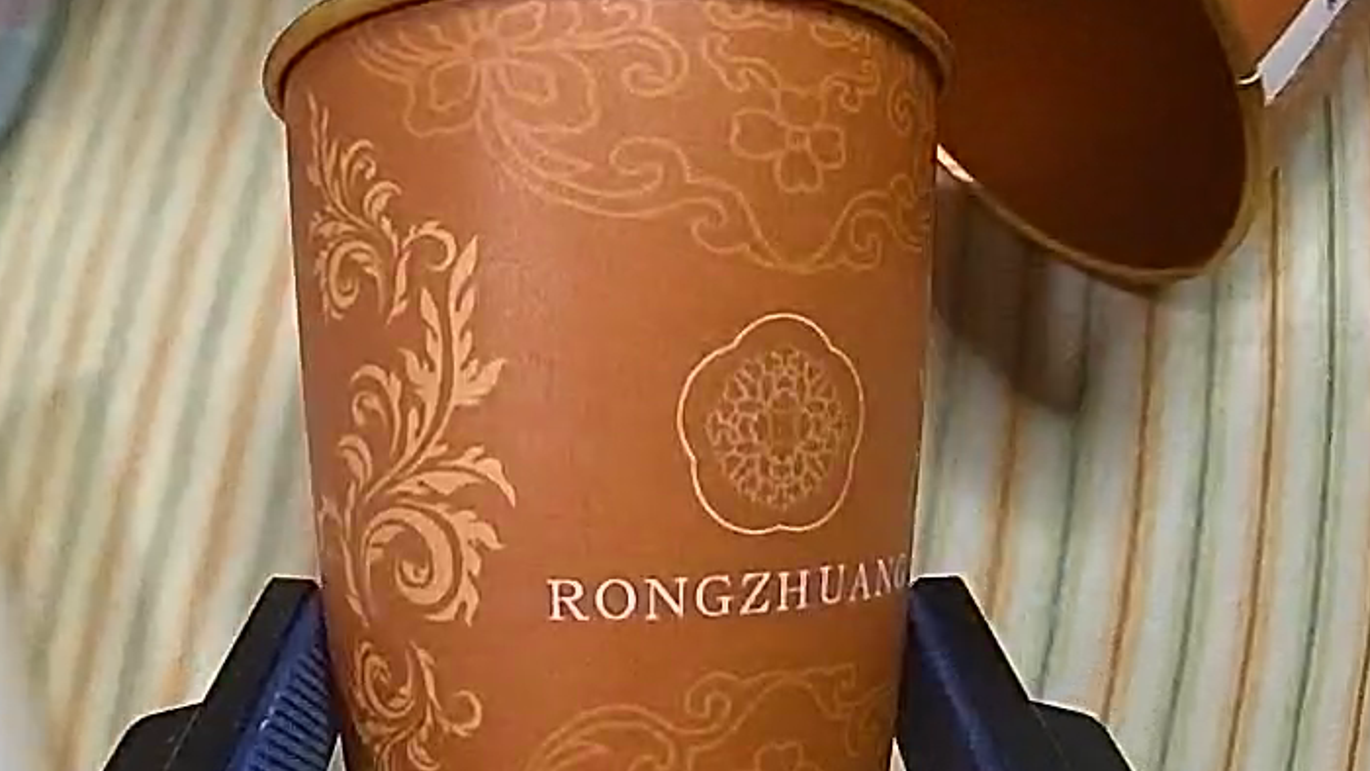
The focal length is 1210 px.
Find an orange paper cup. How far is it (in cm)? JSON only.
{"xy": [621, 482], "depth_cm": 9.0}
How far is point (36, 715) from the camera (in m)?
0.154
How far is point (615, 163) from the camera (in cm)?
9.1
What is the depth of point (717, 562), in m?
0.091
